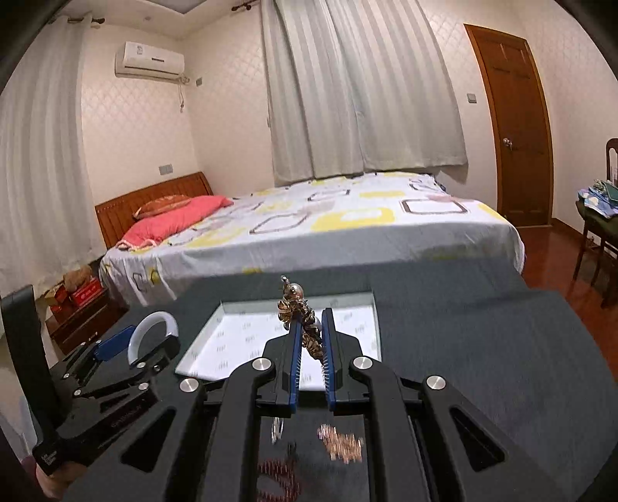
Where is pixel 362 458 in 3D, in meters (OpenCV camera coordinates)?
(0.054, 0.214, 0.183)

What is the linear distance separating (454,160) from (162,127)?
2662 millimetres

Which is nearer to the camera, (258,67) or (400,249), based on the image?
(400,249)

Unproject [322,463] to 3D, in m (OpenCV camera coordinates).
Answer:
(0.011, 0.223, 0.187)

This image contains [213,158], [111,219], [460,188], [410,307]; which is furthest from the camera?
[213,158]

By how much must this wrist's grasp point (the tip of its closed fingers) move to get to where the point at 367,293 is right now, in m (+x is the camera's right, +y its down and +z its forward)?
(0.100, 0.026, 0.295)

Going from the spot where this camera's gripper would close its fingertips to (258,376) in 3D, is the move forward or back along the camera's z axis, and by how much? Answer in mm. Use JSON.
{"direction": "back", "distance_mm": 57}

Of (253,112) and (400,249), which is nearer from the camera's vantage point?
(400,249)

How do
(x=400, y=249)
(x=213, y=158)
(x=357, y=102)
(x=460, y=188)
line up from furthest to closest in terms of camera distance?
(x=213, y=158), (x=460, y=188), (x=357, y=102), (x=400, y=249)

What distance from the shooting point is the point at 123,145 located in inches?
50.99

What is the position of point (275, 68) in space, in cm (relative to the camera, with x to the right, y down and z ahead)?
(-32.8, -169.2, 157.2)

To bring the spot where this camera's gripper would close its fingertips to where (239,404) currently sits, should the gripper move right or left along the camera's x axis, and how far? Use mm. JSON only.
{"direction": "left", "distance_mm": 23}

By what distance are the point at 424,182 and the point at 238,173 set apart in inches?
67.13

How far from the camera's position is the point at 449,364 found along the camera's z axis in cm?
26.6

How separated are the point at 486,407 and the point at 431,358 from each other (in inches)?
4.58

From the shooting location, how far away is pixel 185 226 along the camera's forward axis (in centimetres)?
134.1

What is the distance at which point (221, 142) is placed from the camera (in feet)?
6.76

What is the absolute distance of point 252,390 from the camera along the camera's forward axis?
6.6 centimetres

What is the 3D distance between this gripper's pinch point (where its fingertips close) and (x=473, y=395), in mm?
255

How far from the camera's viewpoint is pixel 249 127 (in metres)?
1.95

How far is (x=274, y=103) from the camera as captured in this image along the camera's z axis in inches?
67.83

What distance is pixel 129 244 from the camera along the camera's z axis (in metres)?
1.14

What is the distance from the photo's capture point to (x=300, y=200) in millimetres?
1265

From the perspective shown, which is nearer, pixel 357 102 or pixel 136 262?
pixel 136 262

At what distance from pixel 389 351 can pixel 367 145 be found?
71.26 inches

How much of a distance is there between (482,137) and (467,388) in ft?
7.13

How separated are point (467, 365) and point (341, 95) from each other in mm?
1974
